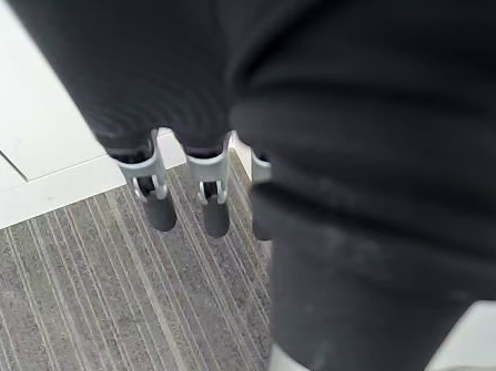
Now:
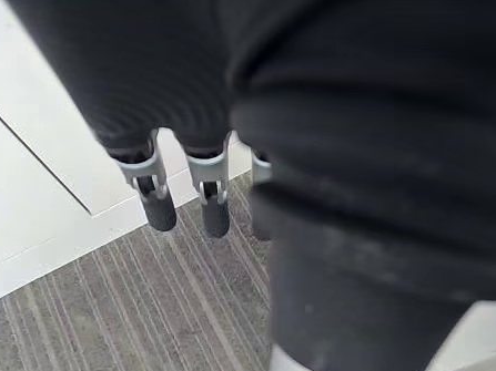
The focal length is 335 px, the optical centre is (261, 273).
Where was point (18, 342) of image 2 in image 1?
out of view
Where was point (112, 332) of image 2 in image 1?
[44, 313]
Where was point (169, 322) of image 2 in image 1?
[109, 307]
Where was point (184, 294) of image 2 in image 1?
[129, 278]
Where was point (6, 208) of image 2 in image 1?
out of view
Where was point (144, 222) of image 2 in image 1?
[91, 194]
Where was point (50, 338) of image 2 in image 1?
out of view
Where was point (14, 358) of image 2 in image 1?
out of view
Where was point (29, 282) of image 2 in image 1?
out of view
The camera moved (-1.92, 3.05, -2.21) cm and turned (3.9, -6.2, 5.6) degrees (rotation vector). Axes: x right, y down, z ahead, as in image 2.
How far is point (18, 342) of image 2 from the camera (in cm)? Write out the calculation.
Match in image 1: out of view, so can't triangulate
Depth by eye ≈ 65.0 cm
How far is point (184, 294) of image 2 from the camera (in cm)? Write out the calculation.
Match in image 1: (129, 278)
Lens distortion: small
Without the rotation = (129, 278) rotated by (-3.9, 6.2, -5.6) degrees = (171, 311)
Disparity in y = 311 - 294 = 17 px
Pixels from centre = 311 - 273 = 38 px
Depth = (focal length * move down - pixels from centre * move ahead) / disparity = (335 * 3.05 - 38 * (-2.21)) / 17 = (1021.75 - (-83.98)) / 17 = 1105.73 / 17 = 65.0 cm
